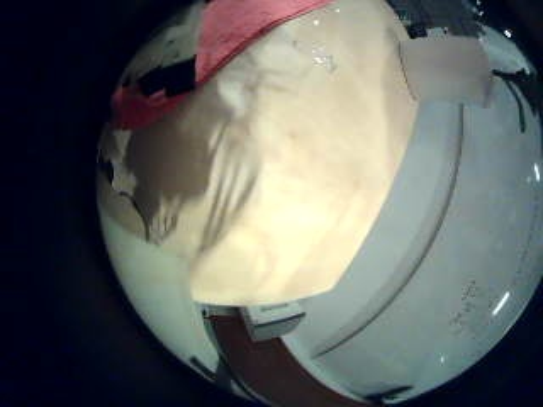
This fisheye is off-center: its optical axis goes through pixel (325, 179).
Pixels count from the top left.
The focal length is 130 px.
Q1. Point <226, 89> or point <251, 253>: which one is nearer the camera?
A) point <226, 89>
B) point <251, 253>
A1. A

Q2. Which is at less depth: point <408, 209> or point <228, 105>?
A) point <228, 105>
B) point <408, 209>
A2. A

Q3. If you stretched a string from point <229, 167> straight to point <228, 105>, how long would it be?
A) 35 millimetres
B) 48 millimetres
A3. B

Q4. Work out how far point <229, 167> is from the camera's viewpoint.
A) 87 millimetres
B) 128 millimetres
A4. A

